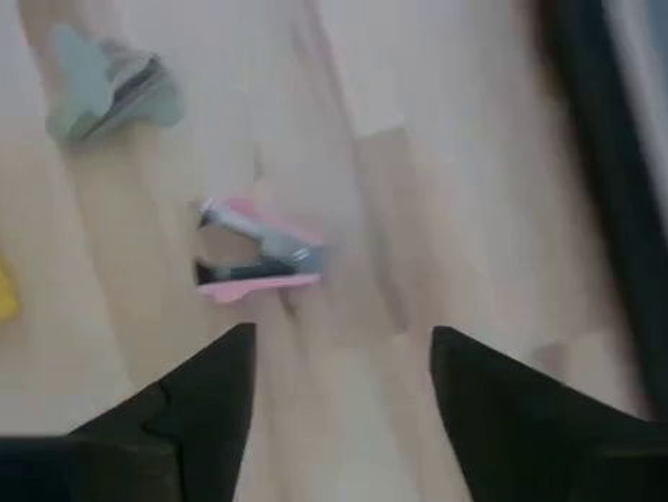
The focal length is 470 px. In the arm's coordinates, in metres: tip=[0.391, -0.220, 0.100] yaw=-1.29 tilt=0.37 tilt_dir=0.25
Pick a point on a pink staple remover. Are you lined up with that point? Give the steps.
Pink staple remover: at (294, 257)
Where the gripper would land: (321, 306)
Gap right in the picture ≈ -0.012 m
Gap up in the picture ≈ 0.022 m
Picture right, in the arm's axes = (cos(yaw), sin(yaw)) = (cos(-1.29), sin(-1.29)) = (0.277, -0.961)
Picture up, in the arm's axes = (-sin(yaw), cos(yaw)) = (0.961, 0.277)
Move = gap right · picture right + gap up · picture up = -0.012 · (0.277, -0.961) + 0.022 · (0.961, 0.277) = (0.018, 0.018) m
New position = tip + move = (0.391, -0.220) + (0.018, 0.018) = (0.409, -0.202) m
Distance to move = √(0.018² + 0.018²) = 0.025 m
Lined up (within 0.02 m)? 0.025 ≥ 0.02, so no
